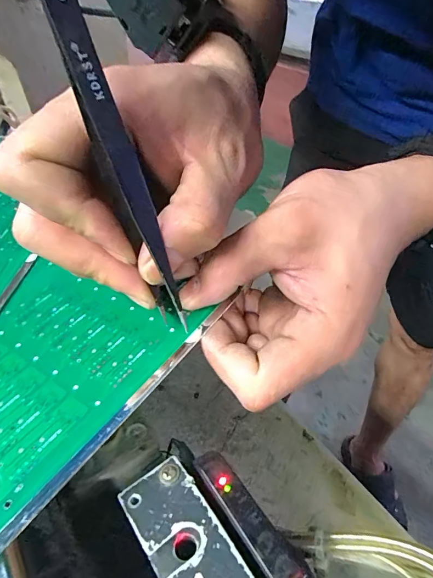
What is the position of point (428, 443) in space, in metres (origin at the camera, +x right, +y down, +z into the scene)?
(0.633, 0.462, 0.996)

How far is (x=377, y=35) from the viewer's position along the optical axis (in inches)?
13.43

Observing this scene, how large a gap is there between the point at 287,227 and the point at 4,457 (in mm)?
135

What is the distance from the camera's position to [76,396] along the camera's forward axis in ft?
0.474

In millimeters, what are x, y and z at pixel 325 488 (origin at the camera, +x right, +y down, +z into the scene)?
(90, 165, 281)

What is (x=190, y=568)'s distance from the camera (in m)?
0.118

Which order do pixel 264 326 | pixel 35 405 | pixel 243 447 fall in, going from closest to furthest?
pixel 35 405 → pixel 264 326 → pixel 243 447

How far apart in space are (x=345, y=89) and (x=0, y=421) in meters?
0.445

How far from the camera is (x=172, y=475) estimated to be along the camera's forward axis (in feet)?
0.461

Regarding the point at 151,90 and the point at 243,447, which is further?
the point at 243,447

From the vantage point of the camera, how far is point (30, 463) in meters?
0.126

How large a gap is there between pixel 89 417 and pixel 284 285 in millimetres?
96

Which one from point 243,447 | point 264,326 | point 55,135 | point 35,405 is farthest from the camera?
point 243,447

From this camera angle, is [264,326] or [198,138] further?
[264,326]

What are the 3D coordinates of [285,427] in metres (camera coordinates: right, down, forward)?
(0.065, 0.129, 0.322)

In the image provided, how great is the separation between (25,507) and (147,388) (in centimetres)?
5.3

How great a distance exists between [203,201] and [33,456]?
109 mm

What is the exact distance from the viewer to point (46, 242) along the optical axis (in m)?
0.141

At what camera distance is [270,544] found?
126 millimetres

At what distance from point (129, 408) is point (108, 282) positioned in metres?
0.051

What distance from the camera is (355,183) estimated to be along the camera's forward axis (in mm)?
161

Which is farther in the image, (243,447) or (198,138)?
(243,447)

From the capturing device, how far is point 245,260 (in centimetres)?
15.5
